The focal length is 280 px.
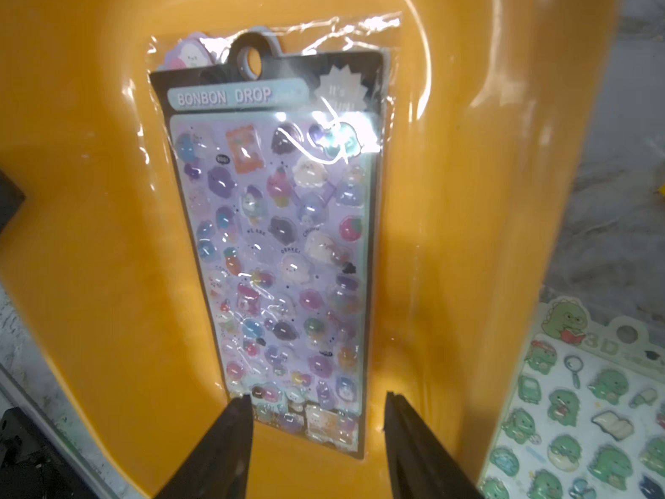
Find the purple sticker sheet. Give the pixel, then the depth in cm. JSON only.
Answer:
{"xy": [279, 261], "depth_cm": 12.8}

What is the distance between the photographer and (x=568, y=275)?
196 millimetres

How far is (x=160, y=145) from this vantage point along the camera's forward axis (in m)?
0.115

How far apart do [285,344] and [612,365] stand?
0.653 feet

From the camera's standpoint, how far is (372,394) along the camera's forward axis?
0.152 meters

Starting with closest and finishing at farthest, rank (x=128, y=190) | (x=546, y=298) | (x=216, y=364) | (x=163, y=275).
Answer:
(x=128, y=190) < (x=163, y=275) < (x=216, y=364) < (x=546, y=298)

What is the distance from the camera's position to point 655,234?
187mm

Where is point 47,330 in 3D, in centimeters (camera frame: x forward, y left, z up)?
(10.6, 11.2, -2.9)

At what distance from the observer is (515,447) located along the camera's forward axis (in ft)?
0.621

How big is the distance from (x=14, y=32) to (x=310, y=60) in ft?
0.301

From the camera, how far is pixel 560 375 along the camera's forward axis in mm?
189

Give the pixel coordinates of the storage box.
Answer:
(467,216)

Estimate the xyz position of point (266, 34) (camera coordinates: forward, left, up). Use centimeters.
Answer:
(9.0, 2.1, 6.4)

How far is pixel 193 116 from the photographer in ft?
0.348

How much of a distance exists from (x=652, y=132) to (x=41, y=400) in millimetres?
630

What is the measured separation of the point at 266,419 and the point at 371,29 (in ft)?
0.640

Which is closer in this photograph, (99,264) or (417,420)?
(417,420)

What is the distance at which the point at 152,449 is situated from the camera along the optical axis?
0.479 feet

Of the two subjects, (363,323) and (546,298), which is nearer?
(363,323)
